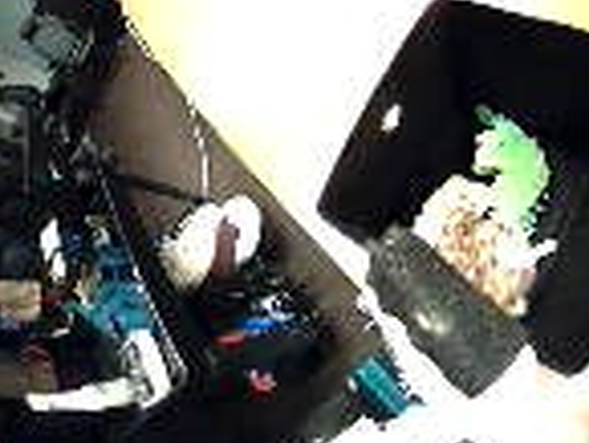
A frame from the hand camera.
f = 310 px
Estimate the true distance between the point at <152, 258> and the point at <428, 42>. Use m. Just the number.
0.805
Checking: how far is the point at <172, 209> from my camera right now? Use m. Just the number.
2.057
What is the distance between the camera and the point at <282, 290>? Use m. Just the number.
1.151
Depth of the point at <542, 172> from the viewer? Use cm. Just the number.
37.0
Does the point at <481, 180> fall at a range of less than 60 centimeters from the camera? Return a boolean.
True
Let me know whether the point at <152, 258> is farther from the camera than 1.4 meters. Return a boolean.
False
